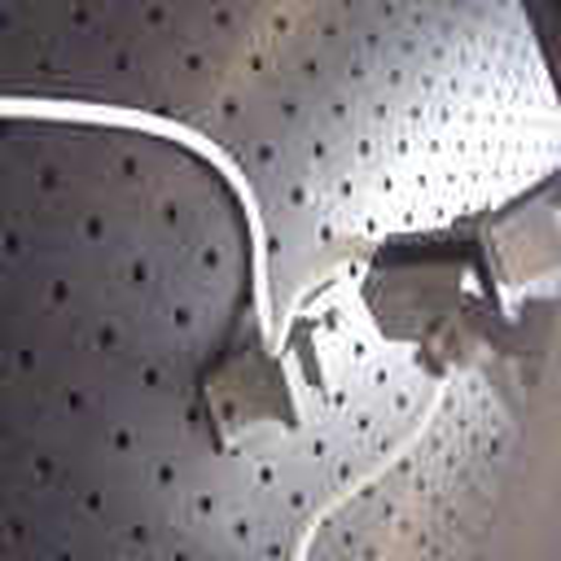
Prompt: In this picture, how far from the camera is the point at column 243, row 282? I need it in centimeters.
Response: Depth: 22.1 cm.

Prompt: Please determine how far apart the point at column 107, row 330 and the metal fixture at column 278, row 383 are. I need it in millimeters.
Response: They're about 79 mm apart.

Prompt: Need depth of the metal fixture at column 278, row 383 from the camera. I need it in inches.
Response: It's about 8.2 in away.

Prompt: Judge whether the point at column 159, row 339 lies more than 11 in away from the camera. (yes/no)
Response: No.

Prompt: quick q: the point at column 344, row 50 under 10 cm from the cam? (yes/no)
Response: No.

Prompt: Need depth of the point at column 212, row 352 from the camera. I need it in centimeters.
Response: Looks like 21.2 cm.

